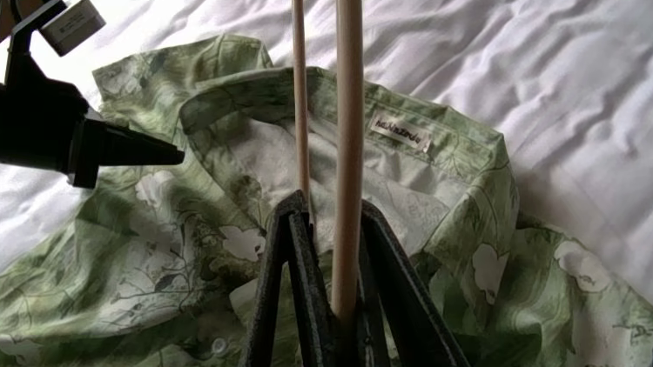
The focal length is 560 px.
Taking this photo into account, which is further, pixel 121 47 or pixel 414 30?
pixel 121 47

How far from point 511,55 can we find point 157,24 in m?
0.413

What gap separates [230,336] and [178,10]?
43.0 cm

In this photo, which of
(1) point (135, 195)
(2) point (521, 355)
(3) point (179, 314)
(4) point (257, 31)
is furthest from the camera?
(4) point (257, 31)

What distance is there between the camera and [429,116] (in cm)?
44.7

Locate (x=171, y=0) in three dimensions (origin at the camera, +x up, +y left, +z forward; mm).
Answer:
(223, 191, 688)

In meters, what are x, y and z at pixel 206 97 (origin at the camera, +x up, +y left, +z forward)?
(0.074, 0.105, 0.486)

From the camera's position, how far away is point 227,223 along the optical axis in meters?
0.457

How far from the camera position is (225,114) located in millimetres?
497

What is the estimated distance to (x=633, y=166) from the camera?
0.387 m

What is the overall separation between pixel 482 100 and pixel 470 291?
0.624ft

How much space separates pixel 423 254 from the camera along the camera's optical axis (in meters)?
0.326

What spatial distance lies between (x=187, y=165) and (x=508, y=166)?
0.954 ft

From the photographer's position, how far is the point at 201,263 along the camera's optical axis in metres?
0.417

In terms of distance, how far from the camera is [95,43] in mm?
683

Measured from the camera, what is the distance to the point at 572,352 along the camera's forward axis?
1.019ft

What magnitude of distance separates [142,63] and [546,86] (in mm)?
399

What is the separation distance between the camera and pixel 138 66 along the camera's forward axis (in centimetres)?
60.1

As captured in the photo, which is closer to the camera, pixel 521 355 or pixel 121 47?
pixel 521 355

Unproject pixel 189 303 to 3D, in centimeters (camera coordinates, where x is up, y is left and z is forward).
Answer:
(-9.0, 10.4, 40.8)

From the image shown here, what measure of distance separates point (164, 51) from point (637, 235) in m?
0.467

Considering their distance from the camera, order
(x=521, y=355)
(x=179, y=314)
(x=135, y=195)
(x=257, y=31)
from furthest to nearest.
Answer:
(x=257, y=31) → (x=135, y=195) → (x=179, y=314) → (x=521, y=355)

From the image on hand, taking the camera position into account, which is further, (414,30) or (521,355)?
(414,30)
